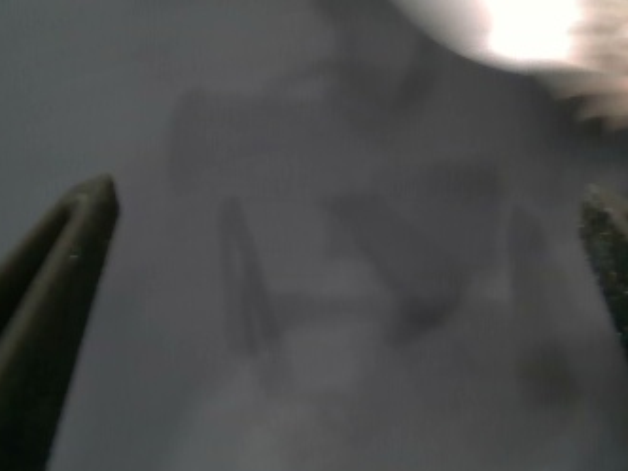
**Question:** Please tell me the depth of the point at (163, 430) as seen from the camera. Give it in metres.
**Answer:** 0.278 m

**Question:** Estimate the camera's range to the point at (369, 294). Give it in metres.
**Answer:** 0.236 m

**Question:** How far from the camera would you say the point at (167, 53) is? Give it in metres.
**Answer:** 0.195 m

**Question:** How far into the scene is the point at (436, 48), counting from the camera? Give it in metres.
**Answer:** 0.190 m

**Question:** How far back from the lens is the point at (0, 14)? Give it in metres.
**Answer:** 0.191 m

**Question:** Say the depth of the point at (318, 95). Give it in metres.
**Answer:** 0.199 m

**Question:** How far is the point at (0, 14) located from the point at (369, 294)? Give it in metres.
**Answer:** 0.160 m

